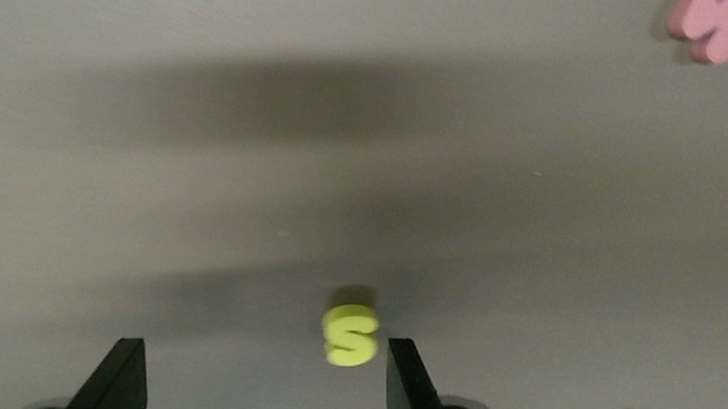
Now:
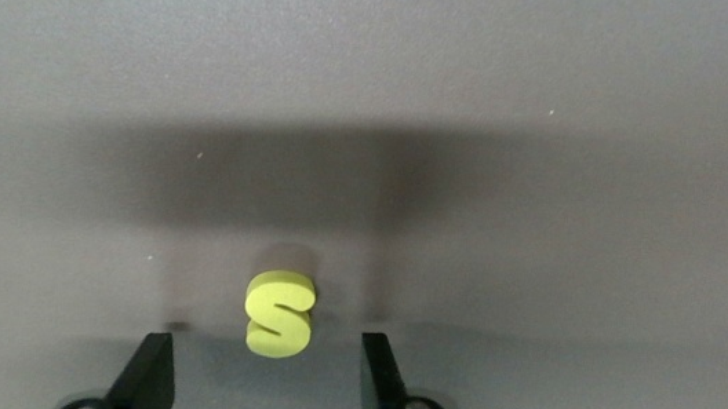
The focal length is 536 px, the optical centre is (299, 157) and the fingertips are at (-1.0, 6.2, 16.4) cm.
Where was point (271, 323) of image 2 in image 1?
[345, 343]
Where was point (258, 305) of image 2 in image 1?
[335, 332]
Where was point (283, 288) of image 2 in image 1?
[353, 320]
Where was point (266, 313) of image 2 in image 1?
[341, 337]
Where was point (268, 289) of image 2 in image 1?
[342, 321]
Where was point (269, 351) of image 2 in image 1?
[342, 362]
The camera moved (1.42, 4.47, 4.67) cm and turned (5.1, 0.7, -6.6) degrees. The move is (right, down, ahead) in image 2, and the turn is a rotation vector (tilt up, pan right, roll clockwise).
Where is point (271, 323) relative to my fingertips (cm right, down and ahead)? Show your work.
In image 1: (345, 343)
Lens distortion: small
With the camera's turn undone = (345, 343) rotated by (-5.1, -0.7, 6.6) degrees = (315, 402)
Shift in y = 402 - 323 = 79 px
Pixels from centre = 402 - 157 = 245 px
Depth = (focal length * move down - pixels from centre * move ahead) / shift = (536 * 4.47 - 245 * 4.67) / 79 = (2395.92 - 1144.15) / 79 = 1251.77 / 79 = 15.8 cm
Right of the camera = (x - centre x) * depth / focal length = (271 - 299) * 15.8 / 536 = -0.8 cm
Down from the camera = (y - centre y) * depth / focal length = (323 - 157) * 15.8 / 536 = 4.9 cm
From the fingertips = (right, down, depth) - fingertips = (-0.8, 4.9, 15.8) - (-1.0, 6.2, 16.4) = (0.2, -1.3, -0.6) cm
Would the fingertips close on that exact spot? maybe
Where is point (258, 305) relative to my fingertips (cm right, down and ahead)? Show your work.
In image 1: (335, 332)
Lens distortion: small
With the camera's turn undone = (335, 332) rotated by (-5.1, -0.7, 6.6) degrees = (306, 389)
Shift in y = 389 - 305 = 84 px
Pixels from centre = 389 - 157 = 232 px
Depth = (focal length * move down - pixels from centre * move ahead) / shift = (536 * 4.47 - 232 * 4.67) / 84 = (2395.92 - 1083.44) / 84 = 1312.48 / 84 = 15.6 cm
Right of the camera = (x - centre x) * depth / focal length = (258 - 299) * 15.6 / 536 = -1.2 cm
Down from the camera = (y - centre y) * depth / focal length = (305 - 157) * 15.6 / 536 = 4.3 cm
From the fingertips = (right, down, depth) - fingertips = (-1.2, 4.3, 15.6) - (-1.0, 6.2, 16.4) = (-0.2, -1.9, -0.8) cm
Would the fingertips close on that exact spot? no
